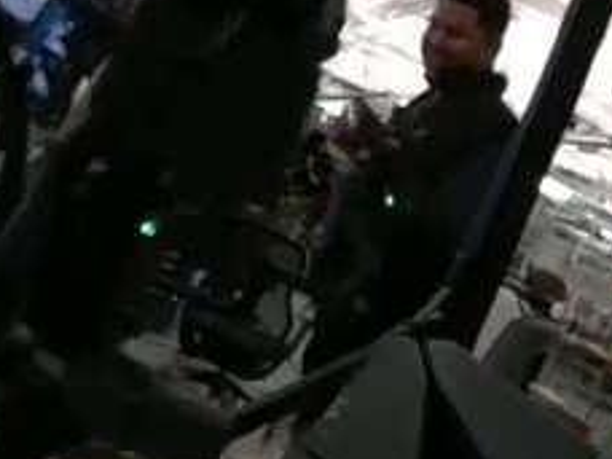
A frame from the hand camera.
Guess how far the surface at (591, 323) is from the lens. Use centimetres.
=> About 473.1 cm.
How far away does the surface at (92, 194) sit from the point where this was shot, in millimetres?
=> About 303 mm.
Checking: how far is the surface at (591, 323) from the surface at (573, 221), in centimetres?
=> About 59.3 cm.
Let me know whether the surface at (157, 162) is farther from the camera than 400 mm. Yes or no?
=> No.
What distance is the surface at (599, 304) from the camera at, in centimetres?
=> About 474.6 cm.
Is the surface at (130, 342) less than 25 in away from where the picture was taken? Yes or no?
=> Yes.
